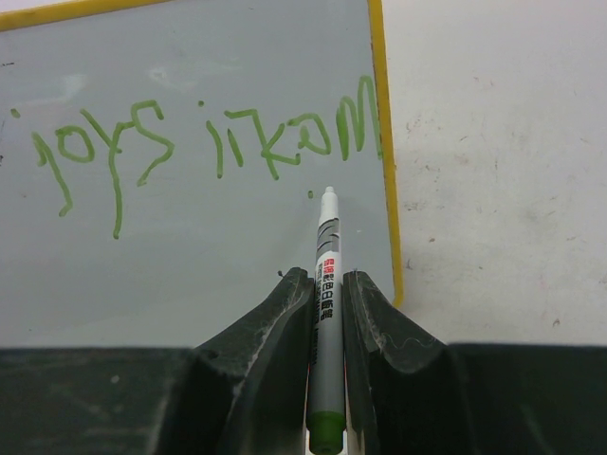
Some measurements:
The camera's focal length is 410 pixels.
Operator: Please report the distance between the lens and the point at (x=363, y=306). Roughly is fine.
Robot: 10 cm
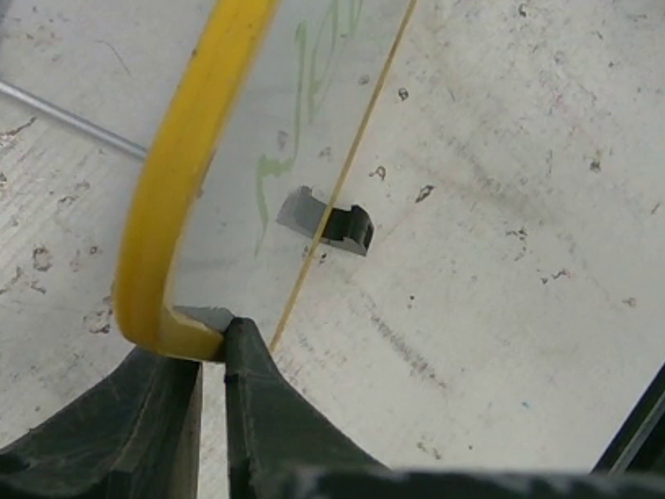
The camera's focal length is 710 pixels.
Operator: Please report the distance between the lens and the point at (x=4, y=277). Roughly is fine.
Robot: 25 cm
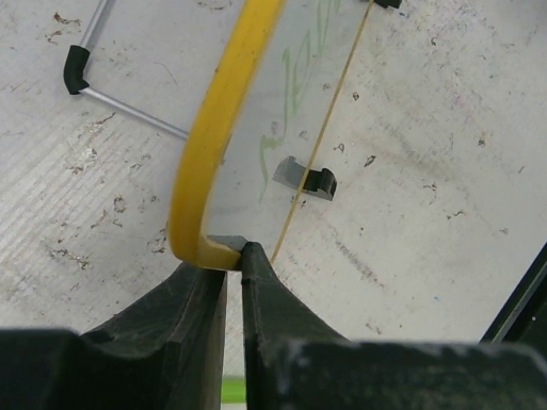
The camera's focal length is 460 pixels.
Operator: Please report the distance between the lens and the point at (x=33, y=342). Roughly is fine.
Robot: 3 cm
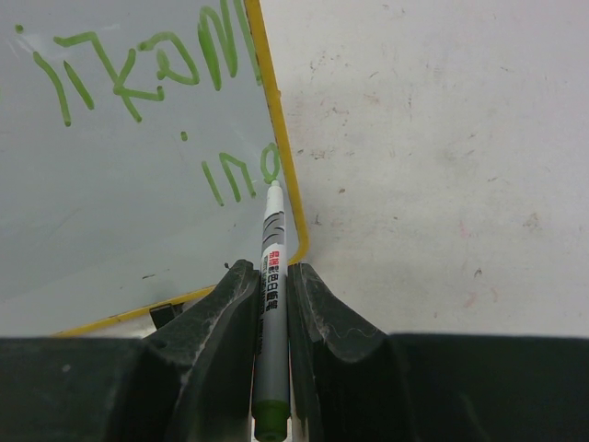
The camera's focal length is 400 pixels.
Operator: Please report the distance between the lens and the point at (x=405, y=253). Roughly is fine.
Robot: 27 cm
